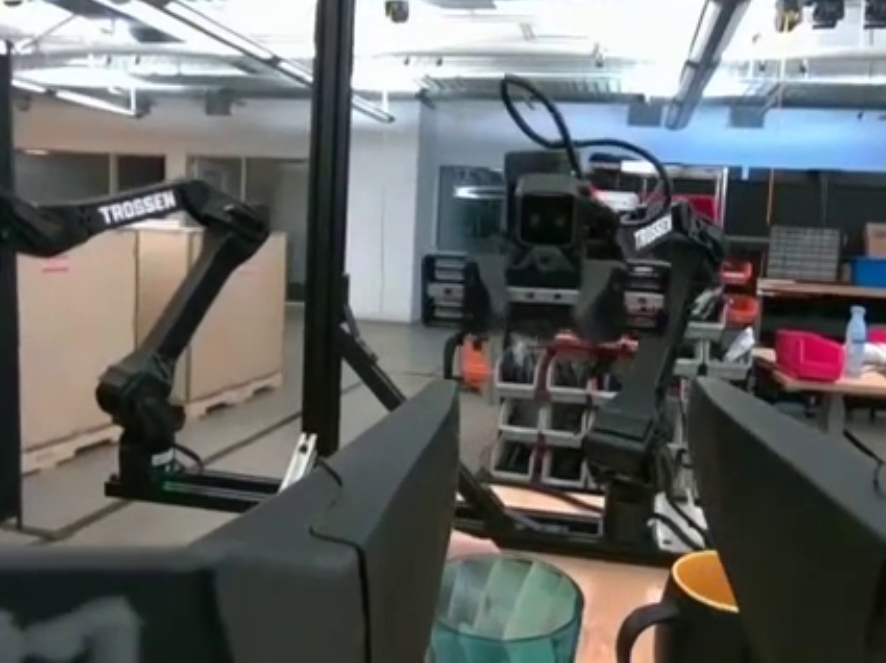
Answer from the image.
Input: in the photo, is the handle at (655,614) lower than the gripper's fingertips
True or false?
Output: True.
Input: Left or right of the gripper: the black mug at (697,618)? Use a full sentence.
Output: To center on the black mug at (697,618), the arm must translate right.
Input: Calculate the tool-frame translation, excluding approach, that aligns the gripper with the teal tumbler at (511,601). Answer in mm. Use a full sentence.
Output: Aligning the claw with the teal tumbler at (511,601) in the gripper's frame takes 9 millimeters left and 247 millimeters down.
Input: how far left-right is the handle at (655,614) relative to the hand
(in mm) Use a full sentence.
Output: In the left-right direction, the handle at (655,614) is displaced from the claw by 91 millimeters right.
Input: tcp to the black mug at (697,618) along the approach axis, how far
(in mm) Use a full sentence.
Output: Along where the gripper points, the separation between its tips and the black mug at (697,618) is 249 millimeters.
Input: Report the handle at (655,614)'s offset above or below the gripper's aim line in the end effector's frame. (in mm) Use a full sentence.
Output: The TCP, moving up or down in the gripper frame to center on the handle at (655,614), needs to go 318 millimeters down.
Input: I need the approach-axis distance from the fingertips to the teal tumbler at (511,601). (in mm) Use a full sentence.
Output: The axial distance from the jaws to the teal tumbler at (511,601) is 204 millimeters.
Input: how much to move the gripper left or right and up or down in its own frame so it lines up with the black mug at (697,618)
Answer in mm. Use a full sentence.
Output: The in-plane displacement from the gripper axis to the black mug at (697,618) amounts to 116 millimeters right and 308 millimeters down.
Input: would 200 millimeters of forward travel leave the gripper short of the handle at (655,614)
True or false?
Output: True
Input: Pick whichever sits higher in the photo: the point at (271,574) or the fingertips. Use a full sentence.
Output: The fingertips are higher in the photo.
